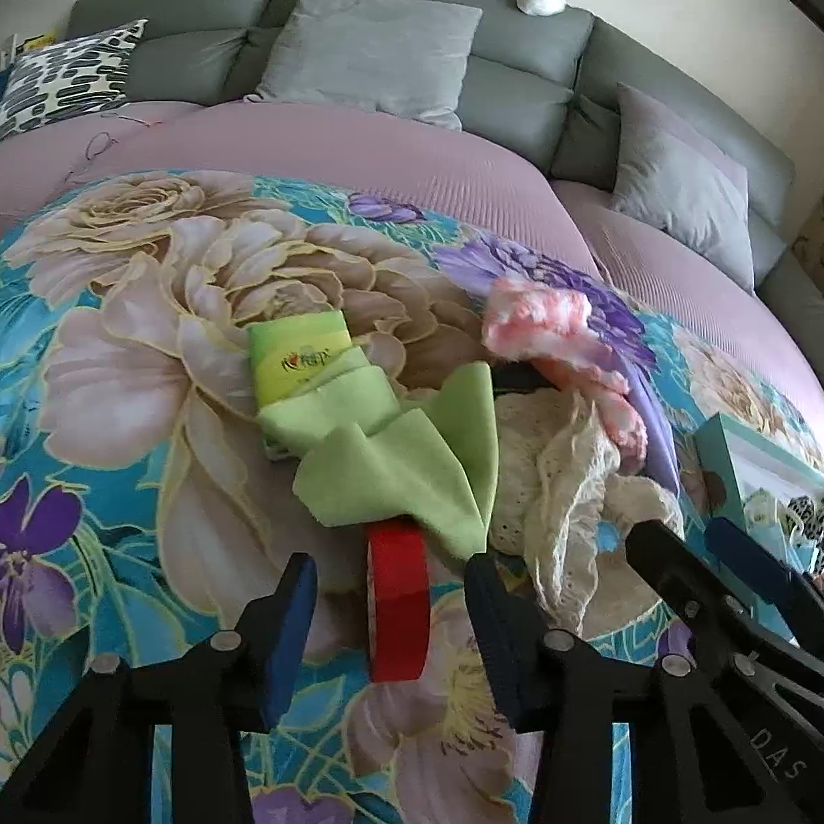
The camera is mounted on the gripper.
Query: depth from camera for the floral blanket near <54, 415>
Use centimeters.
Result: Its depth is about 15.0 cm.
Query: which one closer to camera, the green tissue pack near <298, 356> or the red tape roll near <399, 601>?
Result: The red tape roll, I think.
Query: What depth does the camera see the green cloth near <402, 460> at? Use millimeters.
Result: Roughly 134 mm.
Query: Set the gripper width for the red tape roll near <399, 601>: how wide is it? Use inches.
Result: 0.7 in wide.
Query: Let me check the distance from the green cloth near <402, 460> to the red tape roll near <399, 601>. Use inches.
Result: I get 1.8 in.
